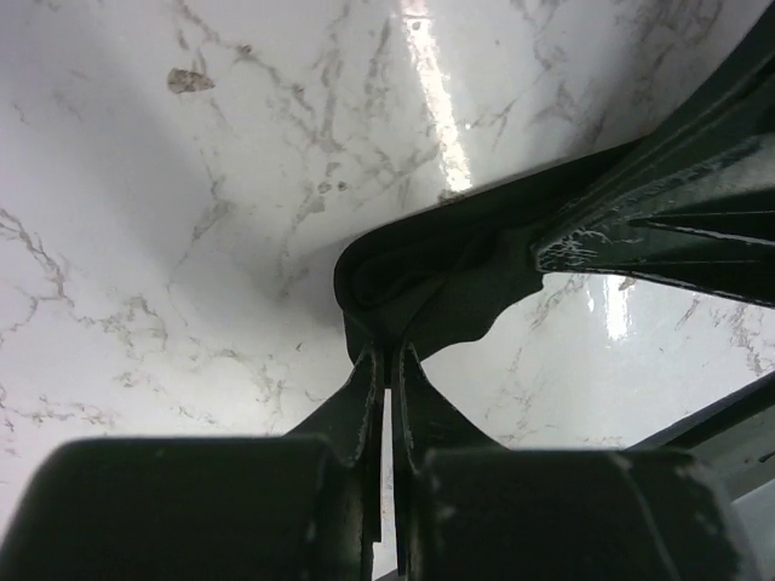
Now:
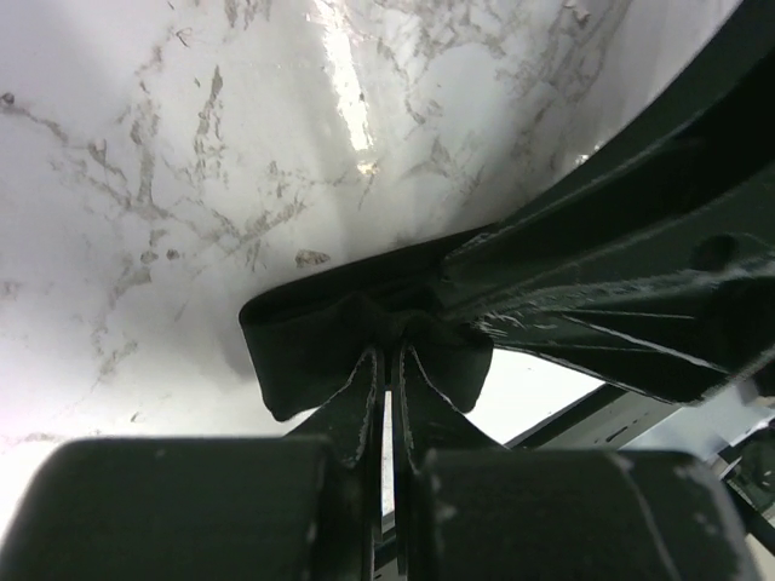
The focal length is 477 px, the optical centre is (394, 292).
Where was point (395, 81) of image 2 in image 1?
[526, 28]
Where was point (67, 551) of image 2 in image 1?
on the gripper
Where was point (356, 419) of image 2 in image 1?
on the gripper
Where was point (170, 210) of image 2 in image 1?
[343, 143]
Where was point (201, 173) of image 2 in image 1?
[369, 111]
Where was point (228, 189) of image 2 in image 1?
[388, 127]
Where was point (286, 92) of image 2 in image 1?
[437, 40]
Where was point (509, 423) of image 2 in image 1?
[641, 416]
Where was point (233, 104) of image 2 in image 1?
[396, 51]
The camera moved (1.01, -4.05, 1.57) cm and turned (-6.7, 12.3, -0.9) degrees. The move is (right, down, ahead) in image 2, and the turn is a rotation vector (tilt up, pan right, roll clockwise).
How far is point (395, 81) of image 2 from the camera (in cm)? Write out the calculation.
In image 1: (526, 28)
Lens distortion: small
Corrected for the turn = (526, 28) rotated by (6.7, -12.3, 0.9) degrees = (431, -37)
Disparity in y = -37 - 81 = -118 px
Pixels from centre = -37 - 292 = -329 px
Depth = (focal length * move down - pixels from centre * move ahead) / disparity = (477 * (-4.05) - (-329) * 1.57) / (-118) = (-1931.85 - (-516.53)) / (-118) = -1415.32 / (-118) = 12.0 cm
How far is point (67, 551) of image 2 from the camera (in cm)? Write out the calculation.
In image 1: it moves with the camera, so can't triangulate
Depth by eye ~ 3.0 cm
